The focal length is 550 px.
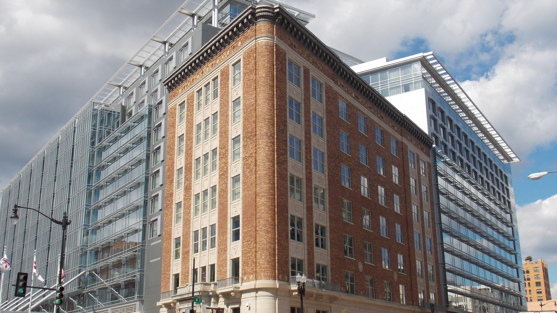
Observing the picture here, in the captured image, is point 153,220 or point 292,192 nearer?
point 292,192

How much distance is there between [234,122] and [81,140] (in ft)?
139

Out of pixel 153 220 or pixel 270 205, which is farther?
pixel 153 220

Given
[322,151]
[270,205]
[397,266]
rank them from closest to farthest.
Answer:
1. [270,205]
2. [322,151]
3. [397,266]

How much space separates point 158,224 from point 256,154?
20.8 meters

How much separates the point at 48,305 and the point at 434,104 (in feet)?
201

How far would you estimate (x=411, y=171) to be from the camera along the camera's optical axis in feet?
213

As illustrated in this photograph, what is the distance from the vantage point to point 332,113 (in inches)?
1962

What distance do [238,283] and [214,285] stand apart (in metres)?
2.48

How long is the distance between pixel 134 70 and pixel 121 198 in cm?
1873

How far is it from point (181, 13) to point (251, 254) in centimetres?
3483

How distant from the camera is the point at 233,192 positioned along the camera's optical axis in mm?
42562

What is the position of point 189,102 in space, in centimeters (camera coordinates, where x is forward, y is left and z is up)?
(5150, 836, 510)

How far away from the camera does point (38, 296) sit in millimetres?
64750

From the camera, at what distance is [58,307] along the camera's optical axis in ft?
111

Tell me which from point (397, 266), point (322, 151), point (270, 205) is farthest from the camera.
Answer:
point (397, 266)

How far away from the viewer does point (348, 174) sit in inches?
1997

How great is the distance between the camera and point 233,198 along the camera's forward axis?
42344 mm

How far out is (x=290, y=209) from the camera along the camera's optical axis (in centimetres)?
4116

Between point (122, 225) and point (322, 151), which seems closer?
point (322, 151)

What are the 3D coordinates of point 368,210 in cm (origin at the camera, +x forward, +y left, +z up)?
(5269, -859, -515)

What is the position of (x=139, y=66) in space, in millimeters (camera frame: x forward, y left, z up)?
(73562, 18655, 11994)

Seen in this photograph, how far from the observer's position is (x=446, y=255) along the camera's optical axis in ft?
228
